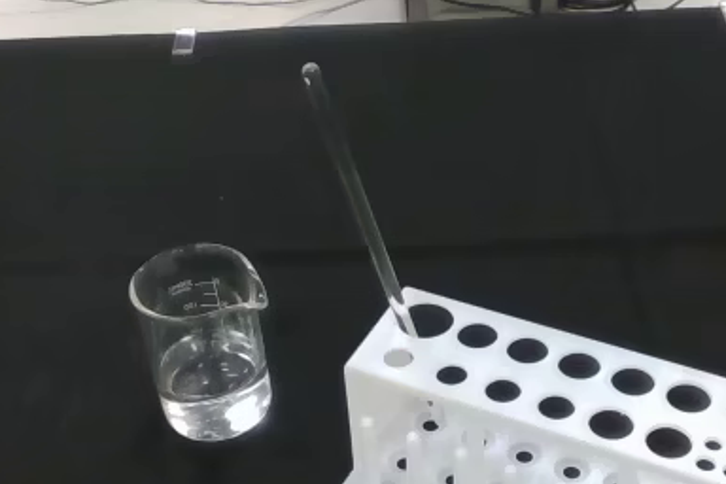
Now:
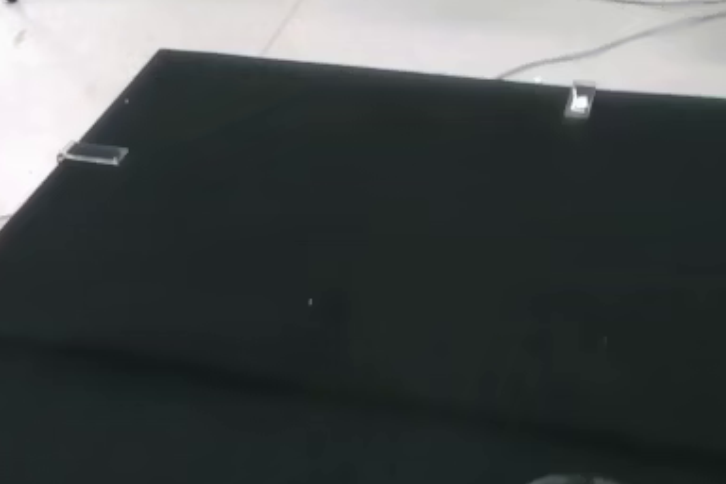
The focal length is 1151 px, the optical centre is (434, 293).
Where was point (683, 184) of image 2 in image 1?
[272, 88]
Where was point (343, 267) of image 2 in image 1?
[1, 185]
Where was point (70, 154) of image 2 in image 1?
out of view
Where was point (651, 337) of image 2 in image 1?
[256, 192]
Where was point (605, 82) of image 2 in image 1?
hidden
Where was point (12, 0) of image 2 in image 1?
out of view
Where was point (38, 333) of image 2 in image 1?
out of view
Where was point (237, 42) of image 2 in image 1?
out of view
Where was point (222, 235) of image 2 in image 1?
out of view
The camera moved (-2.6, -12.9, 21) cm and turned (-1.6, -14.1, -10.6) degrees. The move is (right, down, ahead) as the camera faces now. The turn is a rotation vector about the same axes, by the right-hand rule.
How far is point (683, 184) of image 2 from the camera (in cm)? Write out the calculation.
Same point in image 1: (272, 88)
Lens distortion: small
Without the rotation = (272, 88) rotated by (1.6, 14.1, 10.6) degrees = (599, 55)
Disparity in y = 55 - 184 = -129 px
Pixels from centre = 55 - 293 = -238 px
Depth = (focal length * move down - pixels from centre * move ahead) / disparity = (1151 * (-12.9) - (-238) * 21) / (-129) = (-14847.9 - (-4998)) / (-129) = -9849.9 / (-129) = 76.4 cm
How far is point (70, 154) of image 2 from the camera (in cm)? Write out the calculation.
Same point in image 1: out of view, so can't triangulate
Depth ≈ 83.1 cm
